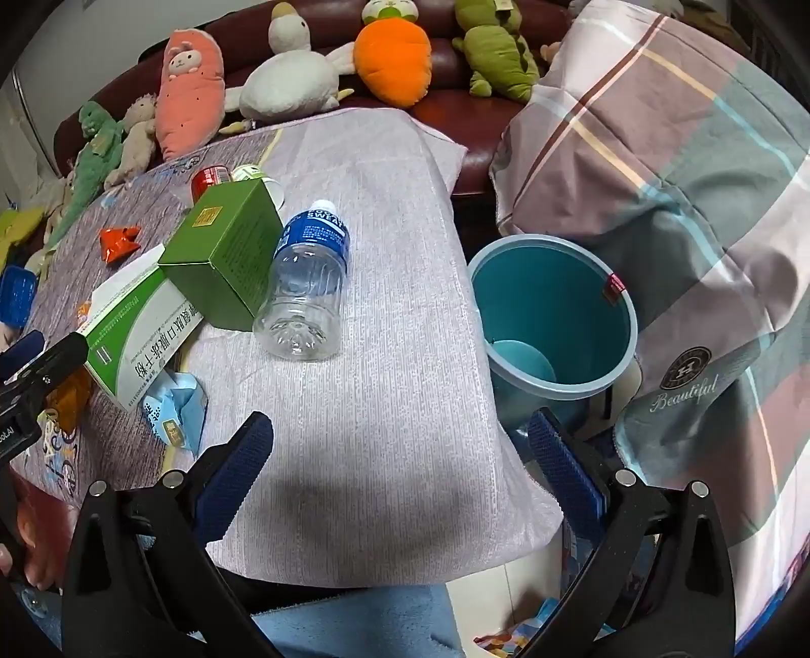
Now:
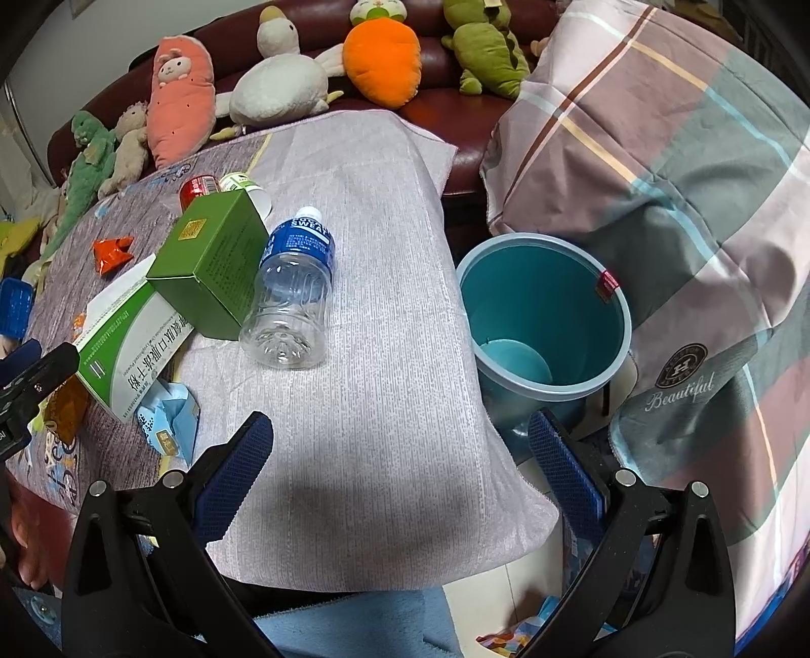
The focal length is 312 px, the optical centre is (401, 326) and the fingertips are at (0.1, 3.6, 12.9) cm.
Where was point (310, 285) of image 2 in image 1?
[327, 277]
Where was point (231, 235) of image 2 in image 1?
[247, 223]
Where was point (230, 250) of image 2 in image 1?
[246, 238]
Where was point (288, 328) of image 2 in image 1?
[303, 318]
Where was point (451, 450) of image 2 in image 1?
[465, 445]
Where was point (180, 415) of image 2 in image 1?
[189, 404]
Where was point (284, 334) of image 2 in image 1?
[299, 324]
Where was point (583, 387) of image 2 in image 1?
[590, 387]
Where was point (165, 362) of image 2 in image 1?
[173, 351]
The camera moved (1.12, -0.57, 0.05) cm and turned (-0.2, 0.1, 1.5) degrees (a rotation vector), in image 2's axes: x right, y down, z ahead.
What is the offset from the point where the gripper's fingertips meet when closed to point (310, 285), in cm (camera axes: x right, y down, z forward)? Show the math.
In image 1: (327, 277)
Lens distortion: too large to triangulate
Depth by eye ≈ 23.2 cm
Right of the camera ≈ -7.0 cm
Down from the camera ≈ -3.2 cm
Offset = (right, down, depth) - fingertips = (-7.0, -3.2, 23.2) - (0.1, 3.6, 12.9) = (-7.1, -6.8, 10.3) cm
Would closing now pinch that exact spot? no
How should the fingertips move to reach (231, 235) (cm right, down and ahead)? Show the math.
In image 1: (247, 223)
Lens distortion: too large to triangulate
Depth by eye ≈ 20.7 cm
Right of the camera ≈ -13.1 cm
Down from the camera ≈ -7.1 cm
Offset = (right, down, depth) - fingertips = (-13.1, -7.1, 20.7) - (0.1, 3.6, 12.9) = (-13.2, -10.7, 7.8) cm
Would closing now pinch that exact spot? no
